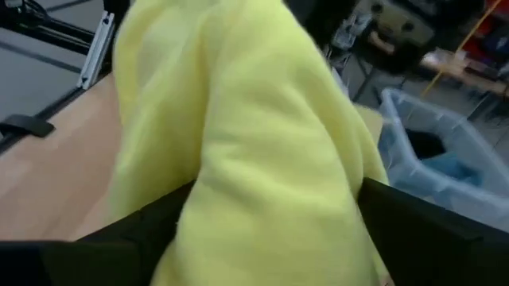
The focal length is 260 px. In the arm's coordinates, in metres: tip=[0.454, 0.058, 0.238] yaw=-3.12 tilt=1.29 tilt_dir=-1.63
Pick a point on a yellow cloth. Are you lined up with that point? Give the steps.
Yellow cloth: pixel (241, 119)
Where the gripper would land if it went straight down: (280, 188)
Error right in the picture ≈ -0.026 m
Error up in the picture ≈ -0.011 m (as if seen from straight overhead; perspective puts the point's pixel above the landing spot)
Picture right, in the arm's axes = (cos(yaw), sin(yaw)) = (cos(-3.12), sin(-3.12)) = (-1.000, -0.022)
Picture up, in the arm's axes = (-sin(yaw), cos(yaw)) = (0.022, -1.000)
Move = error right × picture right + error up × picture up = -0.026 × (-1.000, -0.022) + (-0.011) × (0.022, -1.000) = (0.026, 0.012) m
Goal = tip + move = (0.454, 0.058) + (0.026, 0.012) = (0.480, 0.070) m
Length of the move = √(0.026² + 0.012²) = 0.029 m
Lined up (within 0.02 m)? 0.029 ≥ 0.02, so no
